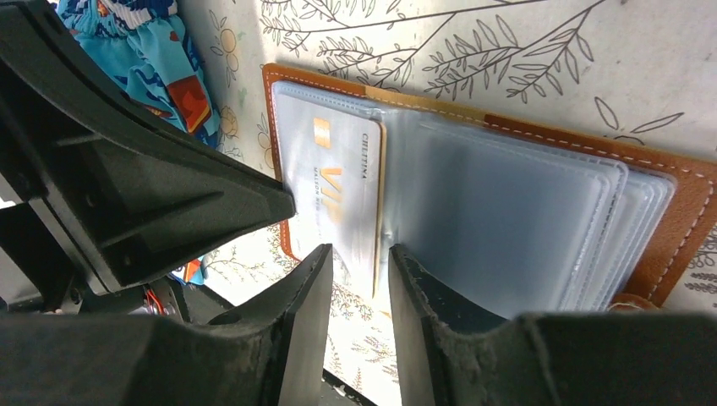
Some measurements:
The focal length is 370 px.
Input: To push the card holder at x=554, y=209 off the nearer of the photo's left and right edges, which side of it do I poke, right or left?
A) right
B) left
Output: B) left
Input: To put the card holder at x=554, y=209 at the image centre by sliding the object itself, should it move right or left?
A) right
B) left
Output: B) left
